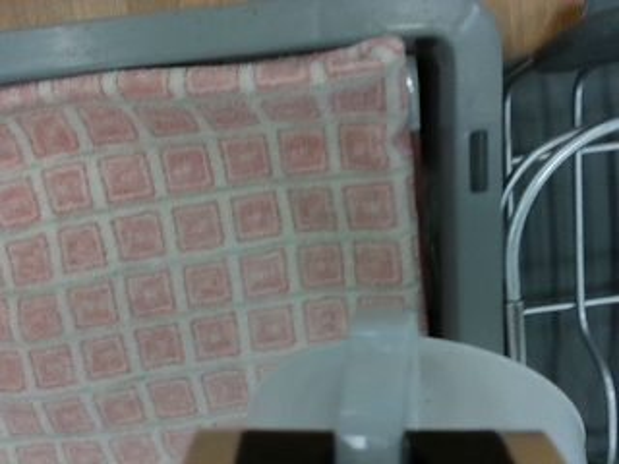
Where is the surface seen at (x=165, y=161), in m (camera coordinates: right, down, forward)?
(-0.057, -0.026, 0.219)

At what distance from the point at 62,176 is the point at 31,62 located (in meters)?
0.044

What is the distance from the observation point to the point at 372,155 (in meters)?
0.206

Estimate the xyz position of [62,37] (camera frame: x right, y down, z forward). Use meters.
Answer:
(-0.082, -0.062, 0.191)

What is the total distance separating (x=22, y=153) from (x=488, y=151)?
16.6cm

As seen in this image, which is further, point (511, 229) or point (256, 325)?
point (256, 325)

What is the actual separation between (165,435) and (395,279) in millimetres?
117

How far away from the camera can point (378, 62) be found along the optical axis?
0.597 ft

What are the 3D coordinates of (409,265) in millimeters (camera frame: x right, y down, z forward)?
(33, 13, 219)

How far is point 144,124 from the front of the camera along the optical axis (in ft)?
0.690

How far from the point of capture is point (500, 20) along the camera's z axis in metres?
0.303

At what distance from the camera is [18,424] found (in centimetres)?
25.0

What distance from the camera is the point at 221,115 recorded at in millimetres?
202

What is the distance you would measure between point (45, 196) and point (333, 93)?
0.377ft

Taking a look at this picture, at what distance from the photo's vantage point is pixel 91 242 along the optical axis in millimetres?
224

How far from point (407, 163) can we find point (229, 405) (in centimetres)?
12.2

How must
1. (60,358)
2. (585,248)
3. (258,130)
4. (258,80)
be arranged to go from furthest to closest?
(585,248) → (60,358) → (258,130) → (258,80)

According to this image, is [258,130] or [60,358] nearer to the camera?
[258,130]

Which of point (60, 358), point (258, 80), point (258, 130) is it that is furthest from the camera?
point (60, 358)

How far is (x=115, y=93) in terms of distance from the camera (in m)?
0.194

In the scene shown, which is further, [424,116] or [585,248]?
[585,248]

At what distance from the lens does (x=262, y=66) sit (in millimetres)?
188

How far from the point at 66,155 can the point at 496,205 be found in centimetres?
15.4
